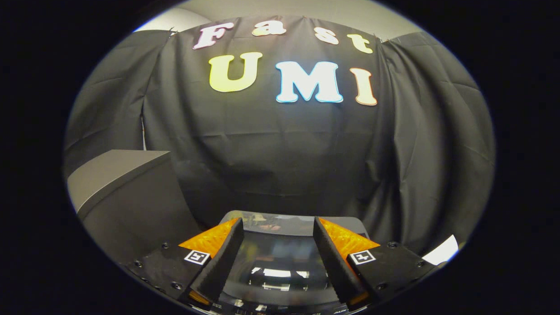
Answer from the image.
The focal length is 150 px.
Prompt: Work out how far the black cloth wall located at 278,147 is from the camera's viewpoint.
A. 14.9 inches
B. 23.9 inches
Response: B

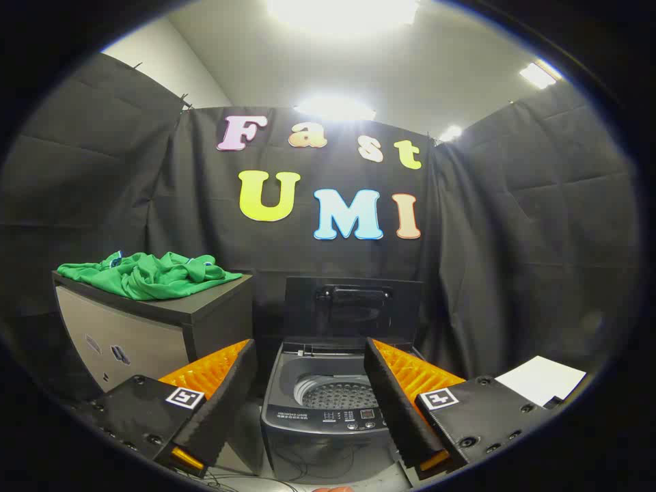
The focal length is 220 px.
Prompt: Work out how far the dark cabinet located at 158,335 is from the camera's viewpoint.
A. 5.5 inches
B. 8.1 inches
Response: B

